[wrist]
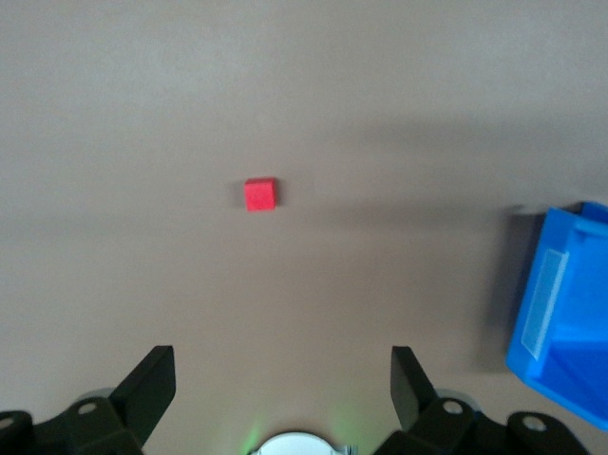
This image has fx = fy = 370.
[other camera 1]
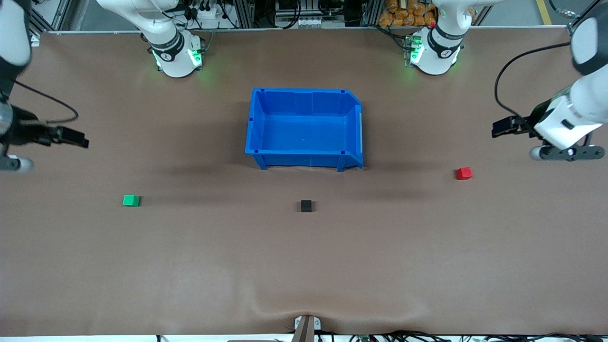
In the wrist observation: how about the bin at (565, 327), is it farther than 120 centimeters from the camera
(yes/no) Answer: no
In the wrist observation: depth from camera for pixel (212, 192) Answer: ~47.7 centimeters
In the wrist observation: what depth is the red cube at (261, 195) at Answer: ~45.2 centimeters
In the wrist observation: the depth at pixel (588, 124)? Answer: ~44.1 centimeters
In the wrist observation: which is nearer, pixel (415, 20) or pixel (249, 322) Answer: pixel (415, 20)
